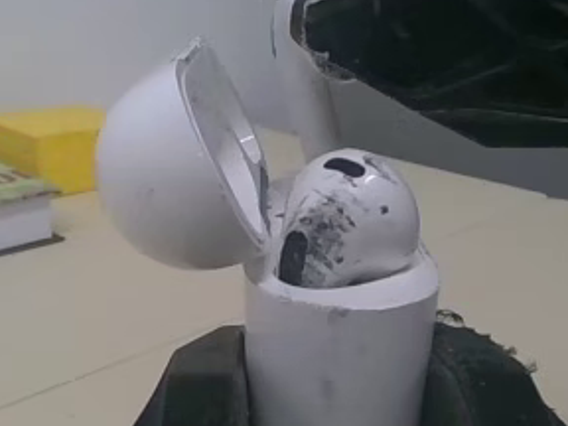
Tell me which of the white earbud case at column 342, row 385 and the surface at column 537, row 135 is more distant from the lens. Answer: The surface at column 537, row 135
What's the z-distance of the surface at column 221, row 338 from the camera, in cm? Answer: Approximately 8.5 cm
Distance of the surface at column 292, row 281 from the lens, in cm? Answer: Approximately 7.5 cm
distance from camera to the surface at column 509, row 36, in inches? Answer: Approximately 3.5 in
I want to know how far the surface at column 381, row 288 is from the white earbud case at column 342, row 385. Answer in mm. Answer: Approximately 10 mm
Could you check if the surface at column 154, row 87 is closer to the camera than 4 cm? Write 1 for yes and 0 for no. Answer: 0
